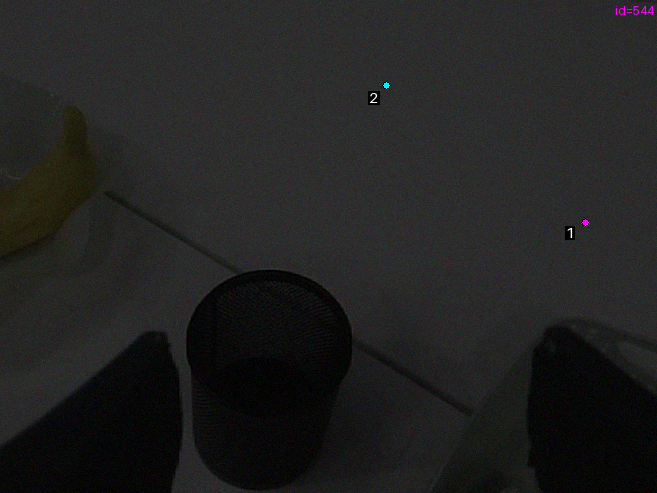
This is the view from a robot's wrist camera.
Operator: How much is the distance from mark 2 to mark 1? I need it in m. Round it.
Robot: 0.22 meters
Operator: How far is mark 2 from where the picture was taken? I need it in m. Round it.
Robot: 0.64 meters
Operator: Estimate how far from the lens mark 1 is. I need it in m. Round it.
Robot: 0.56 meters
